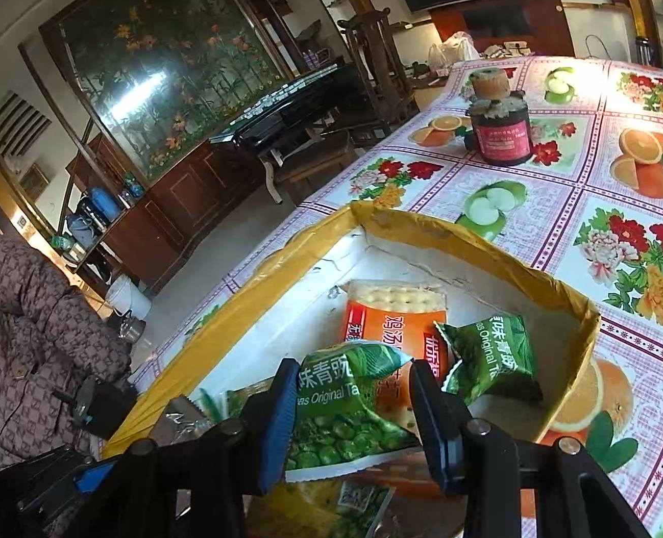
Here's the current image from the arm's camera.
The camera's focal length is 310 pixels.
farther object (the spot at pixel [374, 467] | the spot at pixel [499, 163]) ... The spot at pixel [499, 163].
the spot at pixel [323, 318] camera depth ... 0.221 m.
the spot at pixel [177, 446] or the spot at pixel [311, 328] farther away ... The spot at pixel [311, 328].
